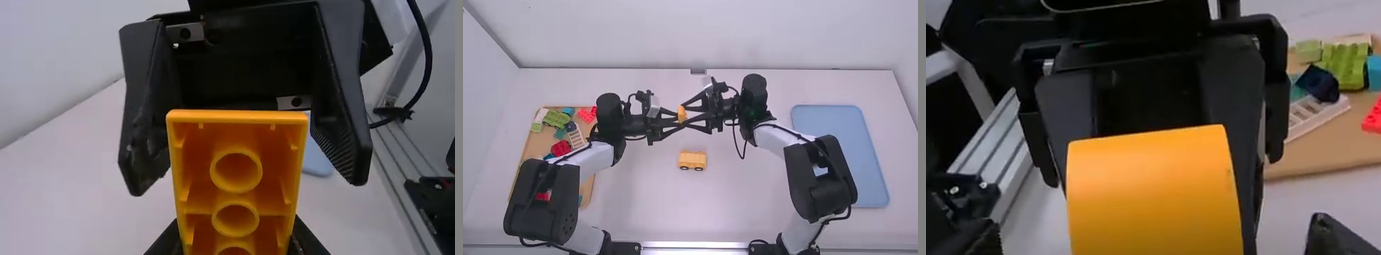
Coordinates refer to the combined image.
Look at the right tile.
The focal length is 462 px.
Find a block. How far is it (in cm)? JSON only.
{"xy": [1153, 198], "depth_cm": 8.5}
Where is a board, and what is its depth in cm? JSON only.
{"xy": [1335, 153], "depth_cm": 47.3}
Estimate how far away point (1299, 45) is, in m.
0.654
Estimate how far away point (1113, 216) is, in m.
0.085
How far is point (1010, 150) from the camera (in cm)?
62.7
